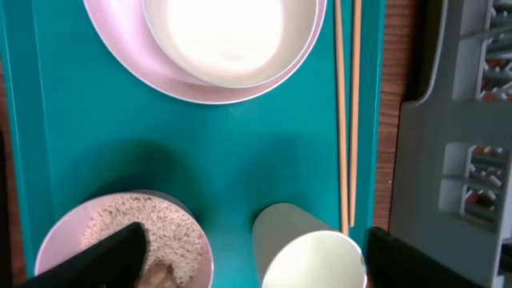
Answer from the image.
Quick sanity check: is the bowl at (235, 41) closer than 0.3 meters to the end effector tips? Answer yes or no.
Yes
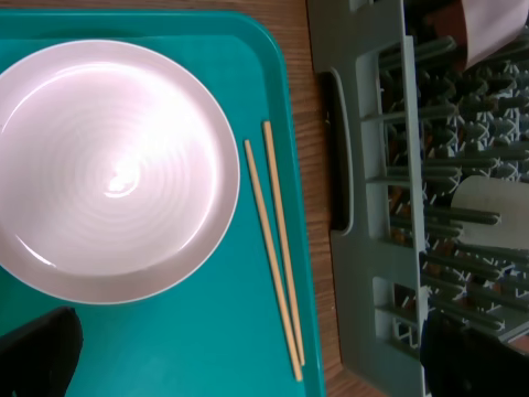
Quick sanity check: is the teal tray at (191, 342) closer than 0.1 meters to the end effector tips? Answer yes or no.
No
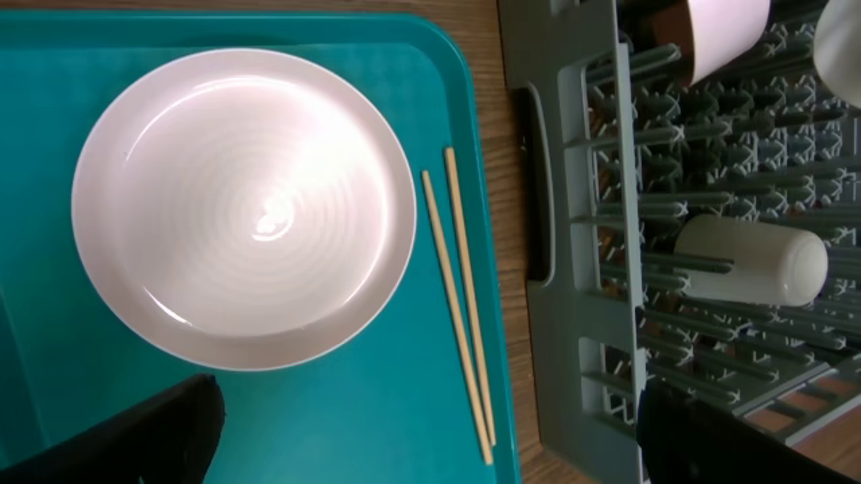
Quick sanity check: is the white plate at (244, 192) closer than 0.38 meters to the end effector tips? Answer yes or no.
Yes
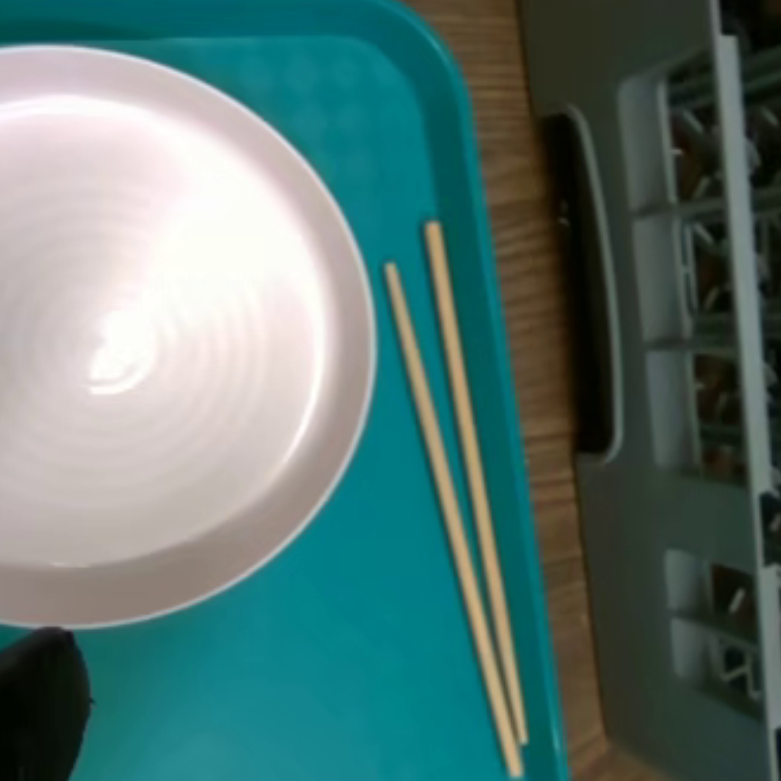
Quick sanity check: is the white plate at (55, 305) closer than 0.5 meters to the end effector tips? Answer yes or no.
Yes
